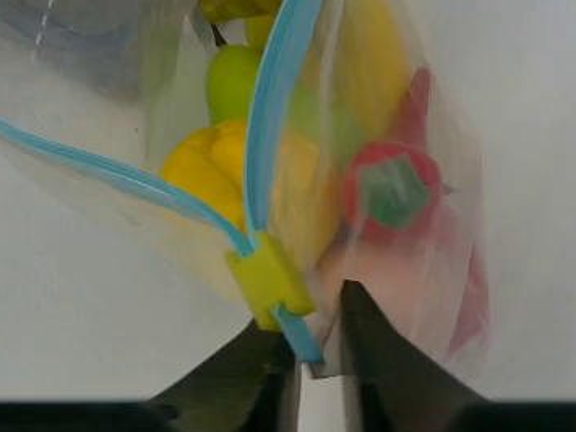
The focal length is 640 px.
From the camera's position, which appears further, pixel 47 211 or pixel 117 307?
pixel 47 211

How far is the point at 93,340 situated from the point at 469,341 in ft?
0.654

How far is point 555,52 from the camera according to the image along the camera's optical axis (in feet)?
1.361

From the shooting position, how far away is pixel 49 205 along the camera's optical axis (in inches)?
15.43

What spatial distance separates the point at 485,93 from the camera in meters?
0.404

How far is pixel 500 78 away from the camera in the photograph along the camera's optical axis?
0.408 meters

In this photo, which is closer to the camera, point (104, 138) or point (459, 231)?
point (459, 231)

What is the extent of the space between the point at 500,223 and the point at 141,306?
206mm

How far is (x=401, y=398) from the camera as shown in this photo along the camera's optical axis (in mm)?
79

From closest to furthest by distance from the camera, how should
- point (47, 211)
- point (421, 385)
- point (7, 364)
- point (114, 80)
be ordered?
point (421, 385) < point (7, 364) < point (47, 211) < point (114, 80)

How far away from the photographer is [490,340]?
32.5 centimetres

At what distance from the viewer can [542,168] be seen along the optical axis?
372 mm

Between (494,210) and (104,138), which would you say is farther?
(104,138)

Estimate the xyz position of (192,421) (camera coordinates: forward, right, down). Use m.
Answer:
(0.071, -0.011, 0.023)

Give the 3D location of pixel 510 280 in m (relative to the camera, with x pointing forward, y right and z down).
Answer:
(0.340, 0.121, 0.035)

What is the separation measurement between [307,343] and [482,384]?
0.232 meters

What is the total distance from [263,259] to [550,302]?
267mm

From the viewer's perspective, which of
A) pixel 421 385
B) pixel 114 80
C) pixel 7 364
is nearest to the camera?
pixel 421 385

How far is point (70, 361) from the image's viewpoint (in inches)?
13.45

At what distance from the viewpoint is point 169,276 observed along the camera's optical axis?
361 millimetres

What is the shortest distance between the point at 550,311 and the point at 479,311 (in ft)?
0.125

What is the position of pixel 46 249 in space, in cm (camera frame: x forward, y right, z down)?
(37.6, -14.0, 1.9)

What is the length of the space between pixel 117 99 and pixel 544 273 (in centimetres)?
28.6
